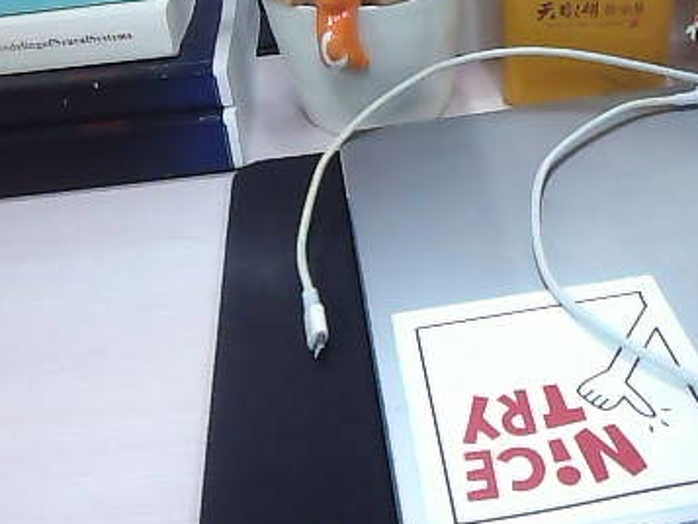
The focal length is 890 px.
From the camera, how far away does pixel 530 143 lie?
0.379m

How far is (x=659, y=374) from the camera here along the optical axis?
0.266 m

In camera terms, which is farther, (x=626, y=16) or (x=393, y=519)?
(x=626, y=16)

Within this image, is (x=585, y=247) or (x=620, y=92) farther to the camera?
(x=620, y=92)

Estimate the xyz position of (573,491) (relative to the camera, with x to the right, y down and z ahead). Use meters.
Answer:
(0.060, 0.061, 0.237)

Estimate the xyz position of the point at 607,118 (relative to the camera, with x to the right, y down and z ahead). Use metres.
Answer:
(0.114, -0.063, 0.382)

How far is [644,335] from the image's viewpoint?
0.279 meters

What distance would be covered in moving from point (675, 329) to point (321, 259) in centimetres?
14.3

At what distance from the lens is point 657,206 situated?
13.09 inches

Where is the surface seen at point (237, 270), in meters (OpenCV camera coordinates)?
(-0.045, 0.003, 0.368)

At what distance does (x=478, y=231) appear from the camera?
1.097 feet

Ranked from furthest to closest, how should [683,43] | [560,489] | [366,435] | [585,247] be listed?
[683,43] → [585,247] → [366,435] → [560,489]

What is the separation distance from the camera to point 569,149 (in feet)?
1.217

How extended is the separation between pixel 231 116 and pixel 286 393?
6.56 inches

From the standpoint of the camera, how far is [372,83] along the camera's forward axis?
0.420 metres

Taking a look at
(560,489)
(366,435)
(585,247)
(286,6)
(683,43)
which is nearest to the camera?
(560,489)

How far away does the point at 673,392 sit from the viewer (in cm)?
25.9

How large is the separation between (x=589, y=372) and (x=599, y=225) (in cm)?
7.7

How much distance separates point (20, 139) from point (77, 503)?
0.663 ft

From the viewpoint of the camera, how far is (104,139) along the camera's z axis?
426mm

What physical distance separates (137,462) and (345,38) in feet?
0.644

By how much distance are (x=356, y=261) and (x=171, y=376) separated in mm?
78

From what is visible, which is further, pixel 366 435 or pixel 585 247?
pixel 585 247
